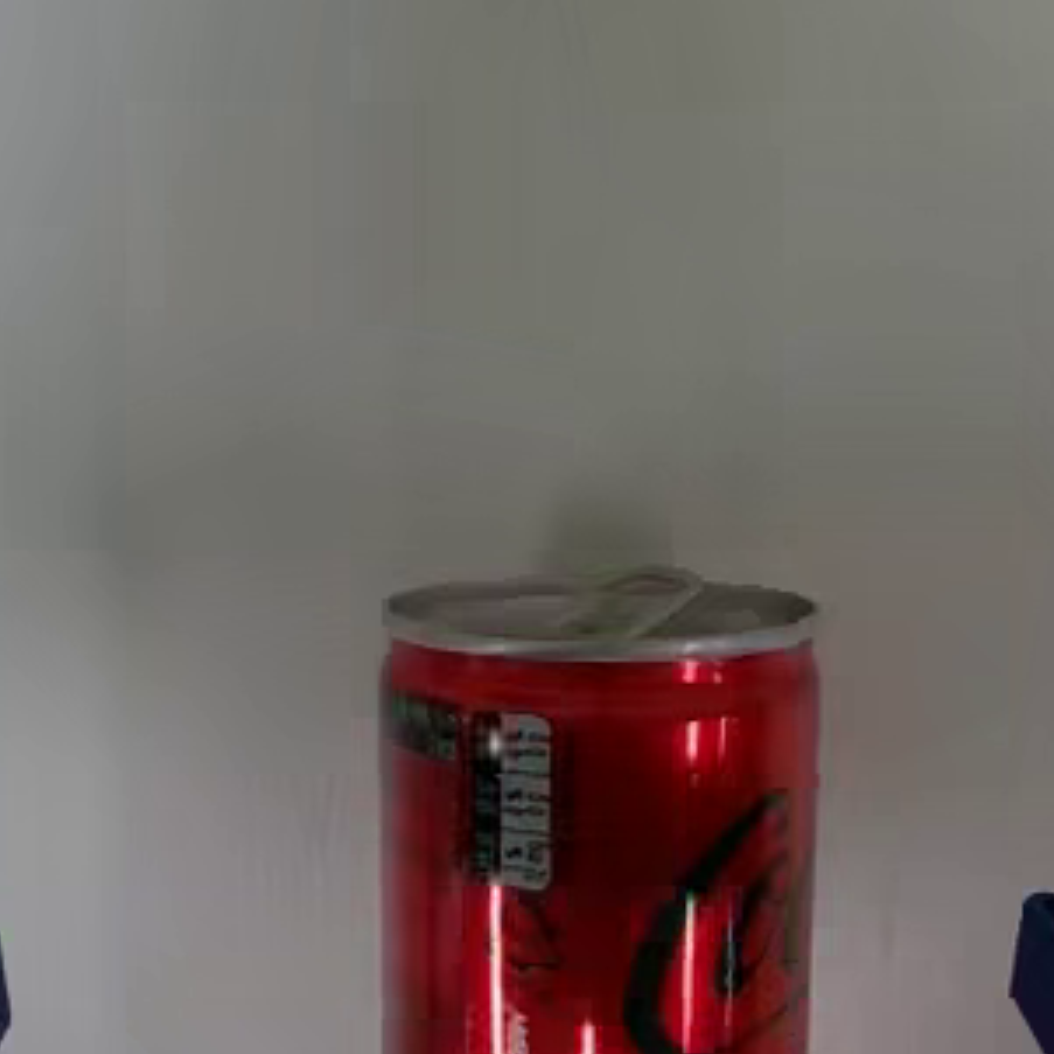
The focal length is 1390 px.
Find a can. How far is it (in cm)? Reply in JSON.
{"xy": [597, 1041], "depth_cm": 14.3}
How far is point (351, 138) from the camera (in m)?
0.188
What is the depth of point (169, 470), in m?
0.196
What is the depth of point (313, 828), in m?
0.200
